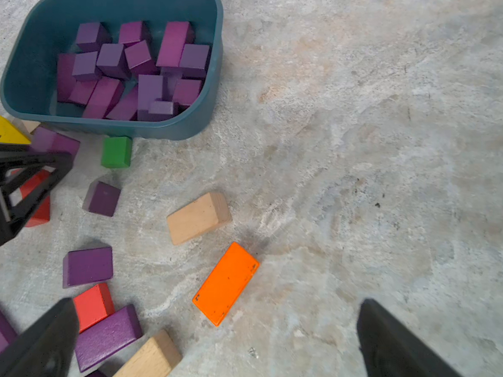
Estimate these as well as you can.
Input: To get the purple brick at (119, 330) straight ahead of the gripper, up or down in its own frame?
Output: down
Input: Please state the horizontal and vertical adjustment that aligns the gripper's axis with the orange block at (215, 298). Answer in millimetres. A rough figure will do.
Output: left: 9 mm, then down: 136 mm
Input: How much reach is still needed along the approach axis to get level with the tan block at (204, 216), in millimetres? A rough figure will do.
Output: around 170 mm
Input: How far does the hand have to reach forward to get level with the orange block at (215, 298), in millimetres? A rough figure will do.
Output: around 111 mm
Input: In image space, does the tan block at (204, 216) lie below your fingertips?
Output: no
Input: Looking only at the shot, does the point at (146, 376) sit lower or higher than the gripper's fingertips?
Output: lower
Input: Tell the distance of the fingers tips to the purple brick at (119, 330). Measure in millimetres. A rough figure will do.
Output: around 235 mm
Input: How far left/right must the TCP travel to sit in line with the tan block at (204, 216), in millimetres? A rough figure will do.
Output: left: 22 mm
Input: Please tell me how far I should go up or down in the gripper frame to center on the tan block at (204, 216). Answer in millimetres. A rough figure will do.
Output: down: 97 mm
